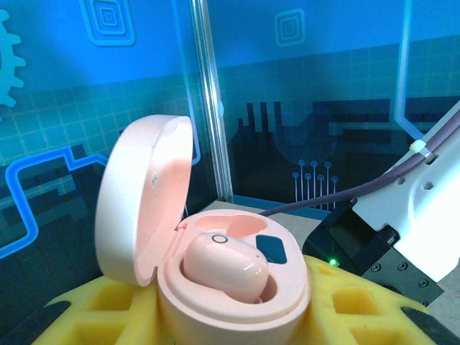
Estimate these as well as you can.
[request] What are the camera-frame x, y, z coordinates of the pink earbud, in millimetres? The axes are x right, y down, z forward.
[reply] (-2, 22, 68)
